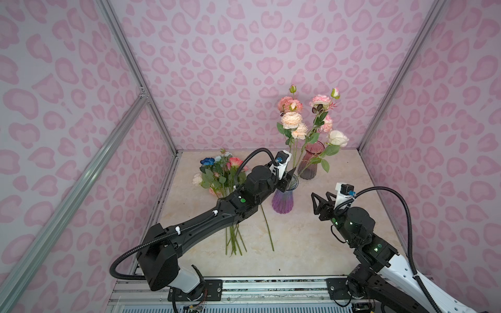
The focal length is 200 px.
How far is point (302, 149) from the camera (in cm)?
77.3
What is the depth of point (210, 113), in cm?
106.9
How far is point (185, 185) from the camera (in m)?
1.072
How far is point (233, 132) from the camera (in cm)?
117.2
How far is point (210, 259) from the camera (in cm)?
83.4
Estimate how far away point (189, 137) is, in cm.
120.0
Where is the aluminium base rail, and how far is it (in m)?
(249, 290), 0.762 m
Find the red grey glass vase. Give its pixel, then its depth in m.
(307, 170), 1.040 m
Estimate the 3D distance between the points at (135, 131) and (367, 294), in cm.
111.8
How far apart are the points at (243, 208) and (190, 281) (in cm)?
29.7
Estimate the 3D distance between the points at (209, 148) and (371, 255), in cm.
103.0
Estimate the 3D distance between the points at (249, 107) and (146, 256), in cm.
82.2
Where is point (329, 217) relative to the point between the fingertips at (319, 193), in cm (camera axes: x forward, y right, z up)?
-8.2, 0.7, -7.0
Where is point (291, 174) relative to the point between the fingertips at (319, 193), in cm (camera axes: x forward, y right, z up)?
-8.9, -12.1, 7.6
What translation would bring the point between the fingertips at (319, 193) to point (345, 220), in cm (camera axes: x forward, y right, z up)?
-16.8, 2.1, -5.6
